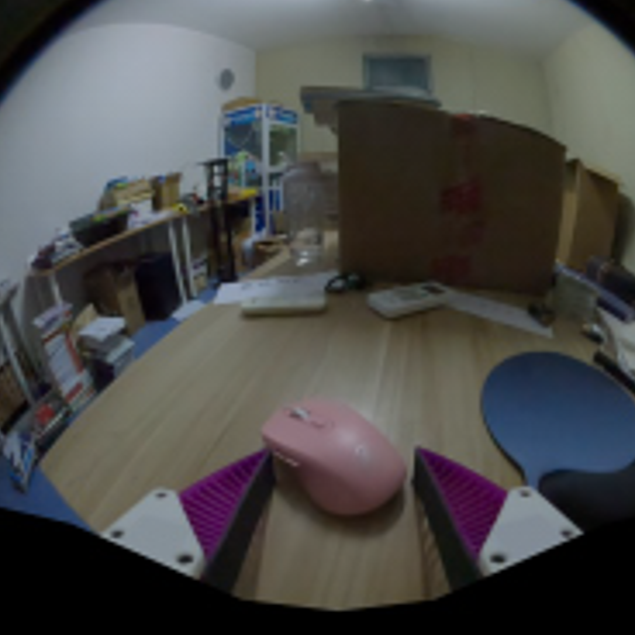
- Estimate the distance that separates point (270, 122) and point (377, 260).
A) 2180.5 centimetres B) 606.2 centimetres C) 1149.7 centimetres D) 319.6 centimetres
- D)
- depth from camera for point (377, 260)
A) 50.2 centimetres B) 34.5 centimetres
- A)
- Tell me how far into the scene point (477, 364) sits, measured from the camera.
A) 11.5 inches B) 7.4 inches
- A)
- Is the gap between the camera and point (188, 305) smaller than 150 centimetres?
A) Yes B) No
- B)
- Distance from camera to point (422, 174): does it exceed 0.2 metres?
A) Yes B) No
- A)
